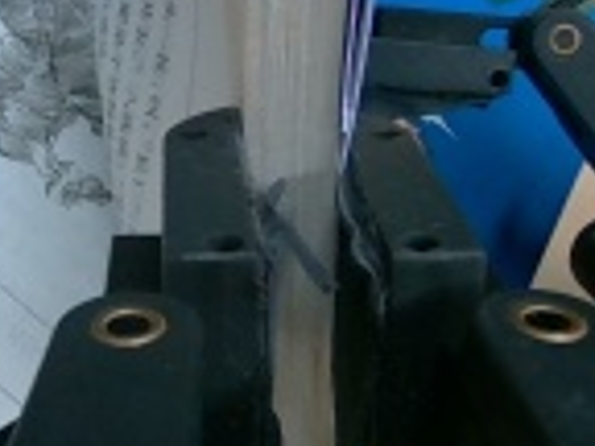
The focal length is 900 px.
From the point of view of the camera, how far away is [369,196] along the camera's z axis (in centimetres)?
9.4

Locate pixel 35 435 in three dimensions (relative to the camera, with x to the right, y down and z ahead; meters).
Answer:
(-0.019, 0.015, 0.063)

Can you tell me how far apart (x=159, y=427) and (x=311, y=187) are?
4.0 centimetres

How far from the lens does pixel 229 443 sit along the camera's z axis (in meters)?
0.09

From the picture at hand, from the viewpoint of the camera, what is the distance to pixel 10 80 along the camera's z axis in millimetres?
188

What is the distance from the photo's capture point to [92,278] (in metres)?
0.18

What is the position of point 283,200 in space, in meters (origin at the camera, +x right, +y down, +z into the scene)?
(-0.002, -0.002, 0.098)

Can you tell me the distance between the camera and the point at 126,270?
0.311ft

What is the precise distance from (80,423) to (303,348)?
3.9 cm

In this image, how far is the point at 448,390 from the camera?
3.43 inches

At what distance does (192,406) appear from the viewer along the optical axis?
0.07 m

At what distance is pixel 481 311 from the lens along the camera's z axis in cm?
8.0

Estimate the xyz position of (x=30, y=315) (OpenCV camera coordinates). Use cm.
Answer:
(-5.2, 1.8, 17.2)

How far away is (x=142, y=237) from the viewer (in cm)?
10.0
